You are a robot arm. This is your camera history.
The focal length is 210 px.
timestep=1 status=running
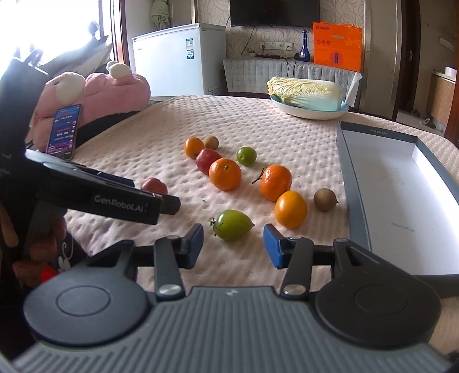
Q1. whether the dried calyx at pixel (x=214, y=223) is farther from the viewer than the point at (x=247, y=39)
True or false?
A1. False

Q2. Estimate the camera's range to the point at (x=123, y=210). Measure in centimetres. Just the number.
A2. 12.6

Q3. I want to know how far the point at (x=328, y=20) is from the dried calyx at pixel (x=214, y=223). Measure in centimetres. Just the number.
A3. 222.2

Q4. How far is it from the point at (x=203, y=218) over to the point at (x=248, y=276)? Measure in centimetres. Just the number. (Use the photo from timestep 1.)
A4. 8.1

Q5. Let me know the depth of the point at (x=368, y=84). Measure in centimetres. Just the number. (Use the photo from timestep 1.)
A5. 163.2

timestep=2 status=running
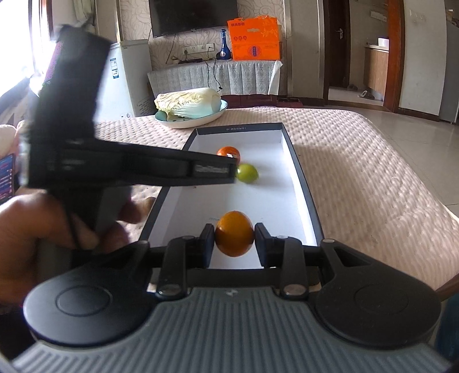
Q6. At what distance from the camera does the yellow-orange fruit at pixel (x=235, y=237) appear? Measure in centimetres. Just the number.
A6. 13.1

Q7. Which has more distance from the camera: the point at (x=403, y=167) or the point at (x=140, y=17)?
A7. point at (x=140, y=17)

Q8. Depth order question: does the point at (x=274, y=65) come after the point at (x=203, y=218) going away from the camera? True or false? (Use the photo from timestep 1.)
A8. True

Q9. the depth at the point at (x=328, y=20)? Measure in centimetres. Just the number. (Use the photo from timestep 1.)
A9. 147.9

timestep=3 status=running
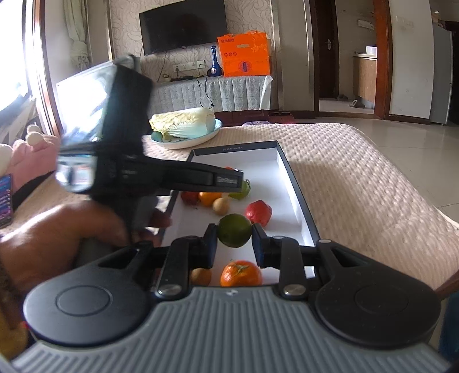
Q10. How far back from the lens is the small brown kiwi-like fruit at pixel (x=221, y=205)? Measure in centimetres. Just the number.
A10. 29.4

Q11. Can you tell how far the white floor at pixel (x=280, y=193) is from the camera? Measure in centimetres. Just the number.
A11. 33.0

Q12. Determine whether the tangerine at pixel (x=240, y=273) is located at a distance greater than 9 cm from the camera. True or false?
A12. True

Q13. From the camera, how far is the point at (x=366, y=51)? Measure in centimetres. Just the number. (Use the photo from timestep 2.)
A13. 243.3

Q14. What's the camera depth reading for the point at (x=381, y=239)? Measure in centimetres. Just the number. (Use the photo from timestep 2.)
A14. 19.7

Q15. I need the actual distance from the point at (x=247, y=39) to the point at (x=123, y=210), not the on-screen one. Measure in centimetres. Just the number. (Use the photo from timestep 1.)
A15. 232.7

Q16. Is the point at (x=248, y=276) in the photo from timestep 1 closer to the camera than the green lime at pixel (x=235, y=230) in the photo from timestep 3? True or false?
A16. False

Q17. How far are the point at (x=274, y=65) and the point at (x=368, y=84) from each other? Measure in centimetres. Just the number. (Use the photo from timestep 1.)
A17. 96.9

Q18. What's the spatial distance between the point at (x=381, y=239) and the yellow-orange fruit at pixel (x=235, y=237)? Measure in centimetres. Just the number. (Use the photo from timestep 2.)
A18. 18.9

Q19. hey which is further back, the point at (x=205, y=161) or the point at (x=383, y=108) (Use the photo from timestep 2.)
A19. point at (x=383, y=108)

